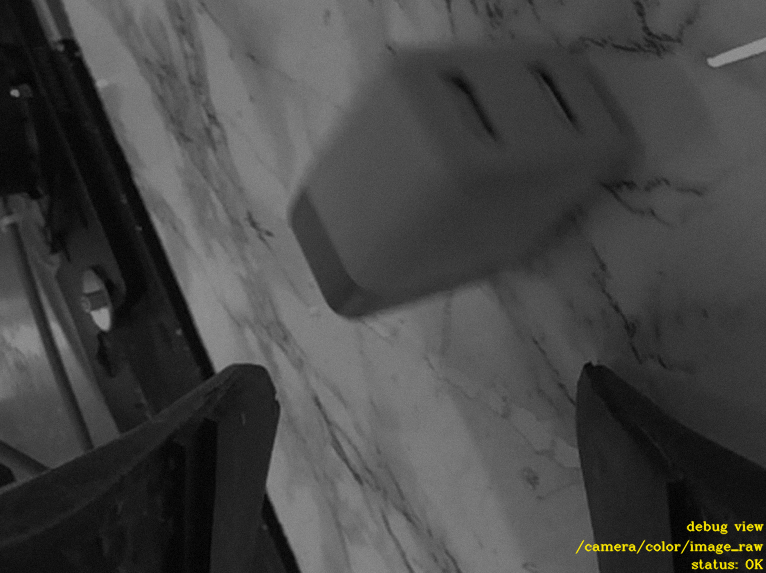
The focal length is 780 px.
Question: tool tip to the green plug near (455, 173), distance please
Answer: Roughly 2.1 inches.

